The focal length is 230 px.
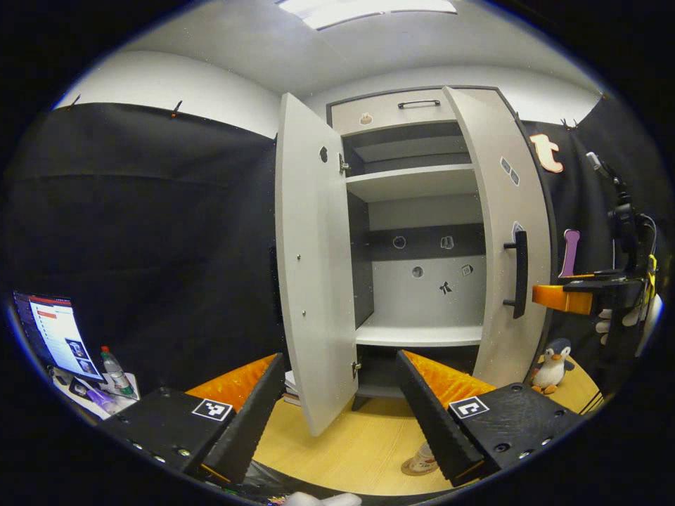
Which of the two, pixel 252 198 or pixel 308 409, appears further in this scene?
pixel 252 198

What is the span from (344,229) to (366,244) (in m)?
0.231

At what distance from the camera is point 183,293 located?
2.497ft

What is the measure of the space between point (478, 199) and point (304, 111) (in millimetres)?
591

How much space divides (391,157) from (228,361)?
3.949 feet

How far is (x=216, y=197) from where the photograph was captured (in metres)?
0.885

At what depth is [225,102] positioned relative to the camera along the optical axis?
1117 mm

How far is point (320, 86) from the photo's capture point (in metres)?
1.480

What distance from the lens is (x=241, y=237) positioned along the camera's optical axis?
100.5 cm

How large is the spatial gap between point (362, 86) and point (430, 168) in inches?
64.62

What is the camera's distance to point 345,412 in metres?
0.551

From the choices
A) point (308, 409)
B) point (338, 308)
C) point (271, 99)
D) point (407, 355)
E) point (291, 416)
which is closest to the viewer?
point (407, 355)

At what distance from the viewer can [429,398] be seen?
0.080 meters

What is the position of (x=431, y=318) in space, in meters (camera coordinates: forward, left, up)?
(0.624, -0.283, -0.224)

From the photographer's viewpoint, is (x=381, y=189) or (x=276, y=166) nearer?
(x=276, y=166)

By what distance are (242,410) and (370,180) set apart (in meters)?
0.529

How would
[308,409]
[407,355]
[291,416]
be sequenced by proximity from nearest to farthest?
[407,355] < [308,409] < [291,416]

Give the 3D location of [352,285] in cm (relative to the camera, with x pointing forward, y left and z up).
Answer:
(52.0, -3.4, -8.6)

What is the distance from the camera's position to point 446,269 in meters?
0.675

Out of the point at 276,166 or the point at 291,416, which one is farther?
the point at 291,416

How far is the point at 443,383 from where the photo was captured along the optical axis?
0.304 ft

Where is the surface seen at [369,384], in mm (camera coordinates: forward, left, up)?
(549, -89, -431)

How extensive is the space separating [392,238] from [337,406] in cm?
58.3
